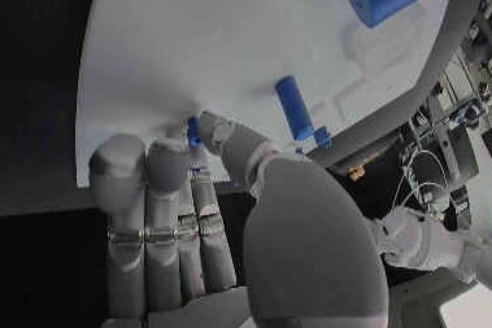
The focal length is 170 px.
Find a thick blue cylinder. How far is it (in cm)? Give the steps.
Pixel: (299, 118)
Edges: (283, 78), (305, 137)
Apparent size = sqrt((305 - 283)^2 + (137 - 78)^2) = 63 px
Real size ≈ 4.1 cm
Depth = focal length * real size / apparent size = 170 * 4.1 / 63 = 11.1 cm
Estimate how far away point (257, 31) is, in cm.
8.6
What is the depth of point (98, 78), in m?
0.07
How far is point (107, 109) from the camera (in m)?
0.09
